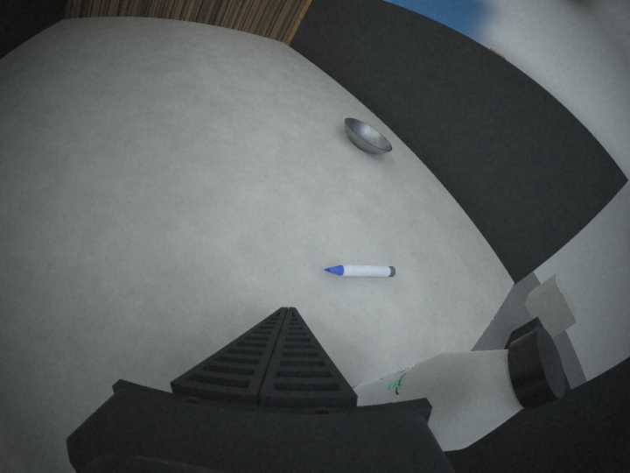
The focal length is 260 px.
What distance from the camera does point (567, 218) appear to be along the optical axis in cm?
40.1

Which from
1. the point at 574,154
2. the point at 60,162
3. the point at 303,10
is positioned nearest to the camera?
the point at 60,162

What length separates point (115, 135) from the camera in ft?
0.768

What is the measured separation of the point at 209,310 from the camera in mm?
178

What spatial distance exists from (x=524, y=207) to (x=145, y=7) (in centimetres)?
154.7

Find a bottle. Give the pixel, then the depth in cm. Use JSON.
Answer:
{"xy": [475, 387], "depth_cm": 7.2}

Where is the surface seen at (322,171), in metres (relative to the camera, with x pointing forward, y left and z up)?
(0.374, -0.011, 0.096)

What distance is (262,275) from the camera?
219 millimetres

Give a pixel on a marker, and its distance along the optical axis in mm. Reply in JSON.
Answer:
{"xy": [362, 271], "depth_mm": 262}

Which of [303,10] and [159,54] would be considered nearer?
[159,54]

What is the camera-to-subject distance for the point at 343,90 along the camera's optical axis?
0.812 meters

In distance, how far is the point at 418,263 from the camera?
339 millimetres

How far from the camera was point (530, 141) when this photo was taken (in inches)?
17.65

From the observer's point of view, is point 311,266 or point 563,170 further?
point 563,170

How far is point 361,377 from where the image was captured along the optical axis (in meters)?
0.196

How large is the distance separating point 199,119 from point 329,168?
0.209 metres

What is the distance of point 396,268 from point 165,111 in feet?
1.266

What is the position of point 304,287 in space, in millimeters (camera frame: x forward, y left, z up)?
(231, 10, -46)

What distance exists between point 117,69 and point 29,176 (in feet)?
1.079

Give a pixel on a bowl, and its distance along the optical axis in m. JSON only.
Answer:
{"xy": [367, 136], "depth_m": 0.541}
